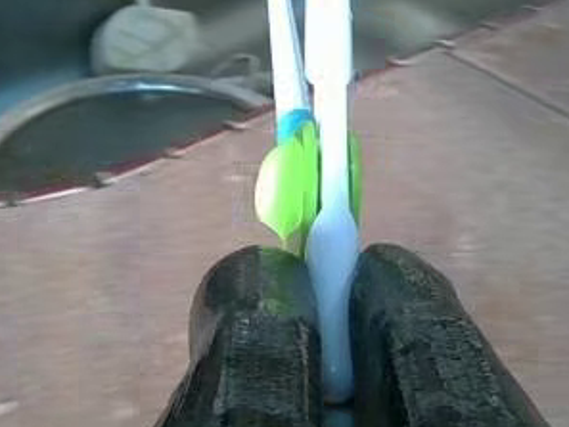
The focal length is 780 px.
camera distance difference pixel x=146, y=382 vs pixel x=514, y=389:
7.6cm
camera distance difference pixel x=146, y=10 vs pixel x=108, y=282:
34.0cm
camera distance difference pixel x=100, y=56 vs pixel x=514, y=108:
28.2cm
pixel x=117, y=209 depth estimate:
18.5cm
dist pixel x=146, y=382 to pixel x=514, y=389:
9.0cm
